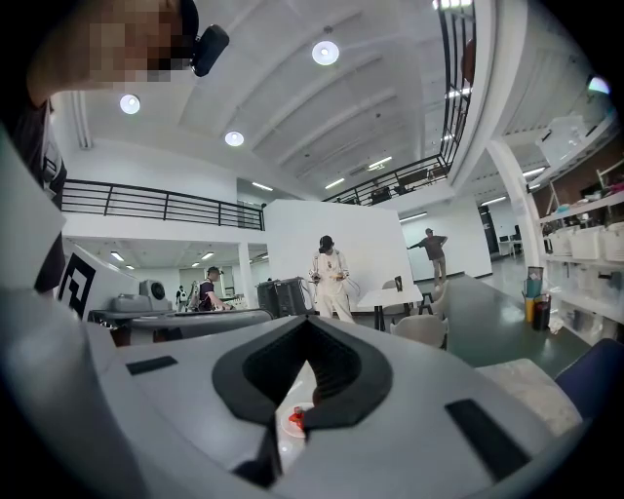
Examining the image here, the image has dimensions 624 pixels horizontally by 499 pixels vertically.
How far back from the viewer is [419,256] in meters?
4.338

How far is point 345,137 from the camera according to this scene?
5.173 m

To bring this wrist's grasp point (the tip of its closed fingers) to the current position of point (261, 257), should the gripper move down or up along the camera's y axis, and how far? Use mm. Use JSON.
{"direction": "down", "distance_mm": 604}

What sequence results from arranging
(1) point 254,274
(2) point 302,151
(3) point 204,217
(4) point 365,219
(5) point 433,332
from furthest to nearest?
(1) point 254,274 > (2) point 302,151 > (3) point 204,217 > (4) point 365,219 > (5) point 433,332

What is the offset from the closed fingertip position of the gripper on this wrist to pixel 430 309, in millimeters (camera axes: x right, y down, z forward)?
(1239, 599, 1089)

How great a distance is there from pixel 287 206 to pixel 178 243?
11.032ft

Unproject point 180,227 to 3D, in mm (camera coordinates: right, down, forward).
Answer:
(-3237, -463, 2965)

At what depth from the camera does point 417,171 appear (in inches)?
143.57

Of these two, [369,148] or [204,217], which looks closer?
[204,217]

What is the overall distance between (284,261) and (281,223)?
1171mm

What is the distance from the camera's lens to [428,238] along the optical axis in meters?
3.322

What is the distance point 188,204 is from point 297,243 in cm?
334.1

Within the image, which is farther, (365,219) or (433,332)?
(365,219)

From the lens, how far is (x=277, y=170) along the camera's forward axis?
20.662 feet

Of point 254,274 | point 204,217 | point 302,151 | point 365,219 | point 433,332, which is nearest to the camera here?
point 433,332

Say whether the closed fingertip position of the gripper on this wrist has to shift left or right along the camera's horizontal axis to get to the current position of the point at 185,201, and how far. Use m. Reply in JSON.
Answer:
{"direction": "left", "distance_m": 3.495}

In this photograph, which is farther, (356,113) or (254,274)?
(254,274)

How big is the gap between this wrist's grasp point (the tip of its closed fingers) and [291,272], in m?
4.134

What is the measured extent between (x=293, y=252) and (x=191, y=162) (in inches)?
172.27

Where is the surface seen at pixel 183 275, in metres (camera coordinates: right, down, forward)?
(-6.961, 1.613, 6.548)

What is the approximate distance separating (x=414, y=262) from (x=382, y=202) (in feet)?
7.819

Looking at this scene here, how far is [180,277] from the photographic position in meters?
6.401

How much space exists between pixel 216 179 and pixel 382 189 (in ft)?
17.972

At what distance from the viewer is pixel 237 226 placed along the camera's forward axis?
4505 mm

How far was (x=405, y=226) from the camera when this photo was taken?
466.6 centimetres

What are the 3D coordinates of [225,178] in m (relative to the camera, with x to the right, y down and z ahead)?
(-2.904, -2.308, 4.389)

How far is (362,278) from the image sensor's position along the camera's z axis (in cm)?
296.2
